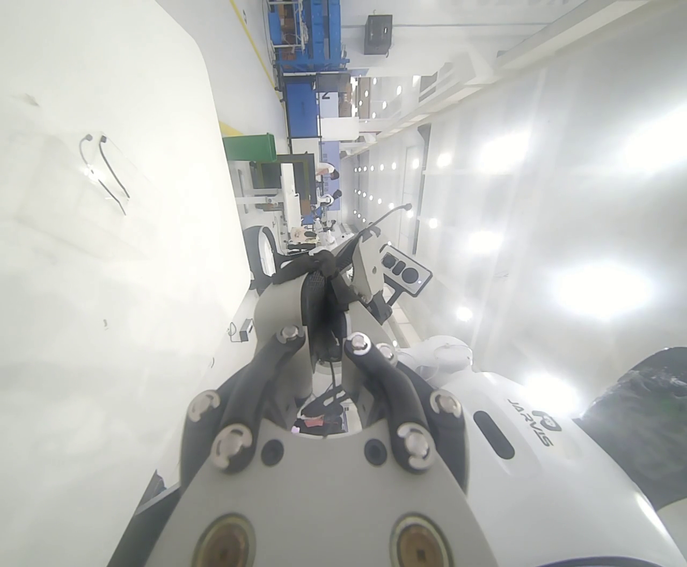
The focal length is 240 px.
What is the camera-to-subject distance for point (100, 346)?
0.254 meters

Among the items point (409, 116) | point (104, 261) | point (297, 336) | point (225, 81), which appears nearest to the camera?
point (297, 336)

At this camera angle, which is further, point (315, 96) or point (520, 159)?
point (315, 96)

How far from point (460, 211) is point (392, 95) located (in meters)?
3.541

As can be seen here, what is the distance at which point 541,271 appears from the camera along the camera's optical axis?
3727mm

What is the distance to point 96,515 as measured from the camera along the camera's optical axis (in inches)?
9.27

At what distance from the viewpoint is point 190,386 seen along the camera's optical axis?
1.354ft

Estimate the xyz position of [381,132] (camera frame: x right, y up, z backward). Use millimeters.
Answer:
(1396, 4045, -6494)

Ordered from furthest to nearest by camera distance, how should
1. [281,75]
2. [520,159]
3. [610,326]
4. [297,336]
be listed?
[281,75]
[520,159]
[610,326]
[297,336]

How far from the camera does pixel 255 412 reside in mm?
69

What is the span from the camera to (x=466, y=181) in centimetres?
484.2

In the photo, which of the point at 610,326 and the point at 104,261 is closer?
the point at 104,261

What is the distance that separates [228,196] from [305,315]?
0.644 metres

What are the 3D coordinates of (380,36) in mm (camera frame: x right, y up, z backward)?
(868, 4259, -4170)

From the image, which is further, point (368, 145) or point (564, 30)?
point (368, 145)

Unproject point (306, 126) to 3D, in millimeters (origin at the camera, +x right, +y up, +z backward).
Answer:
(-540, 3535, -5458)

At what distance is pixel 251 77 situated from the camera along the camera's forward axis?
332.4 cm

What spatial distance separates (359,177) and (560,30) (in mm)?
4212

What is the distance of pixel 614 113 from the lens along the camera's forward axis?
2.895 metres

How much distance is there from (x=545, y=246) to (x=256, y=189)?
4287 millimetres

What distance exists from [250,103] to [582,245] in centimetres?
488.7

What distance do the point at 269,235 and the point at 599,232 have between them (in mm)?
4181

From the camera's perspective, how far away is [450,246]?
534.2cm
